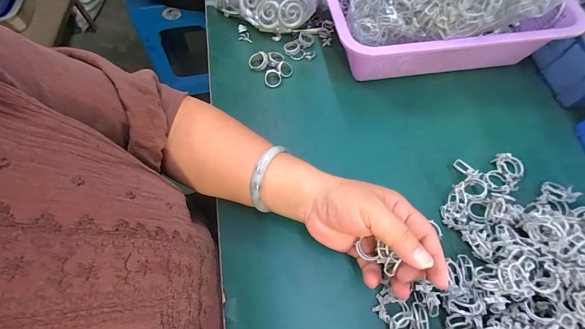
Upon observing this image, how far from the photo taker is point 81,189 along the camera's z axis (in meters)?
0.166

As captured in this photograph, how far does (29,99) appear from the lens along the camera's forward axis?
6.40 inches

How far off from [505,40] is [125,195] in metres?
0.416

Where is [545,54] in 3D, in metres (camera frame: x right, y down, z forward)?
(0.343, -0.149, 0.375)

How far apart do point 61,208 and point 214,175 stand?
0.129 m

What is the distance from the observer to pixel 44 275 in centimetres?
14.1

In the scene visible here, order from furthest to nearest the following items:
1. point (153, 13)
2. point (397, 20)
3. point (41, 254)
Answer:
point (153, 13) > point (397, 20) > point (41, 254)

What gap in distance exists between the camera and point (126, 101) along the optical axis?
23.9 centimetres

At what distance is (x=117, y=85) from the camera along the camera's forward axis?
23.7 centimetres

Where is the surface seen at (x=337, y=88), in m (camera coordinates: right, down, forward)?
(0.063, -0.106, 0.387)

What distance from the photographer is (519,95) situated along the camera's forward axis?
1.239ft

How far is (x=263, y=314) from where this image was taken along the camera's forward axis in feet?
0.867

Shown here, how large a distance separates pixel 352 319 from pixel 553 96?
1.316 ft

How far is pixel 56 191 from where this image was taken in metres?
0.155

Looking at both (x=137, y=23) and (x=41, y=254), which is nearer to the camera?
(x=41, y=254)

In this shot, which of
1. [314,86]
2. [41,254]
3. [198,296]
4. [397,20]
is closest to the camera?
[41,254]

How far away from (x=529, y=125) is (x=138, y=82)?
1.500 ft

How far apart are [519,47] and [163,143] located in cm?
43.1

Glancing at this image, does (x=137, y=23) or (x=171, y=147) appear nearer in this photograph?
(x=171, y=147)

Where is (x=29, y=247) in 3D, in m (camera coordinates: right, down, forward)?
(-0.133, 0.042, 0.140)

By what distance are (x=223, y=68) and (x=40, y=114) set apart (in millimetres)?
267

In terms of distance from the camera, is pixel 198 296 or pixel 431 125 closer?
pixel 198 296

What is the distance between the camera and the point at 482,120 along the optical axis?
0.364 metres
